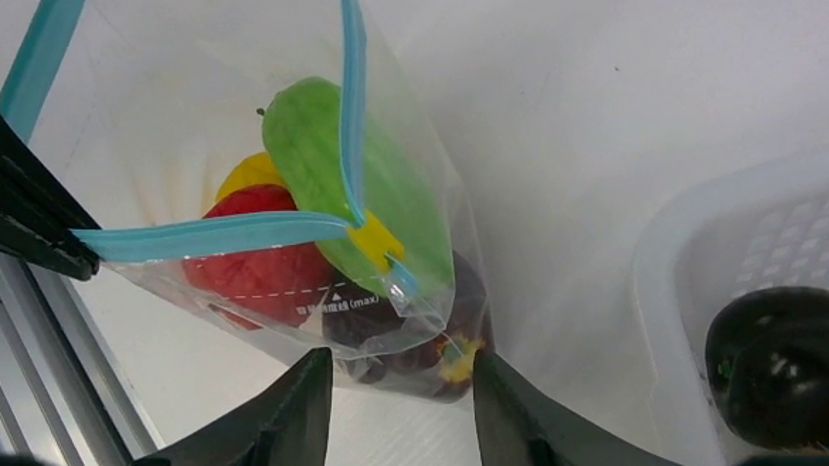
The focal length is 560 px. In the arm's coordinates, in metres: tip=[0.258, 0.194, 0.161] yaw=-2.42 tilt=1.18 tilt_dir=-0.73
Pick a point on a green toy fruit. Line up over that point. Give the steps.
Green toy fruit: pixel (302, 115)
Where the gripper would land: (481, 407)
Gap right in the picture ≈ -0.048 m
Gap up in the picture ≈ 0.105 m
Picture right, in the arm's axes = (cos(yaw), sin(yaw)) = (cos(-2.42), sin(-2.42)) = (-0.751, -0.661)
Picture up, in the arm's axes = (-sin(yaw), cos(yaw)) = (0.661, -0.751)
Move = gap right · picture right + gap up · picture up = -0.048 · (-0.751, -0.661) + 0.105 · (0.661, -0.751) = (0.105, -0.047) m
Target = tip + move = (0.258, 0.194) + (0.105, -0.047) = (0.363, 0.147) m
Length of the move = √(0.105² + (-0.047)²) = 0.115 m
Lined up already (within 0.02 m)? 0.115 ≥ 0.02, so no
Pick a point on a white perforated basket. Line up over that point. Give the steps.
White perforated basket: pixel (771, 224)
Where the gripper would land: (481, 407)
Gap right in the picture ≈ 0.116 m
Gap up in the picture ≈ 0.052 m
Picture right, in the arm's axes = (cos(yaw), sin(yaw)) = (cos(-2.42), sin(-2.42)) = (-0.751, -0.661)
Picture up, in the arm's axes = (-sin(yaw), cos(yaw)) = (0.661, -0.751)
Move = gap right · picture right + gap up · picture up = 0.116 · (-0.751, -0.661) + 0.052 · (0.661, -0.751) = (-0.053, -0.116) m
Target = tip + move = (0.258, 0.194) + (-0.053, -0.116) = (0.205, 0.078) m
Length of the move = √((-0.053)² + (-0.116)²) = 0.128 m
Lined up already (within 0.02 m)? 0.128 ≥ 0.02, so no
